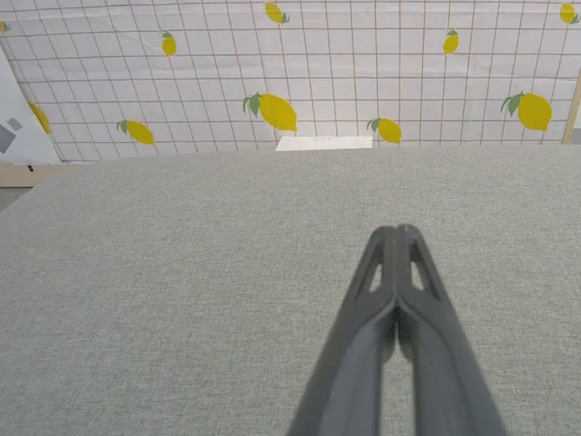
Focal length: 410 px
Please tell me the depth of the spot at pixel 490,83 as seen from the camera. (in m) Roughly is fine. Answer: 0.82
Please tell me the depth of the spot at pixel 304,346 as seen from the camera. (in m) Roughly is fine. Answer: 0.25
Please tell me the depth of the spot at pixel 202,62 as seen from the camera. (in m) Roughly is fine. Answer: 0.93
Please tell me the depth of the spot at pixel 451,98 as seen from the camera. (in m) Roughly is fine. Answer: 0.86
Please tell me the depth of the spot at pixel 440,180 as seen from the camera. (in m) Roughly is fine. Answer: 0.36
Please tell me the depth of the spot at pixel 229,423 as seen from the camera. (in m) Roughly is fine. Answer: 0.22
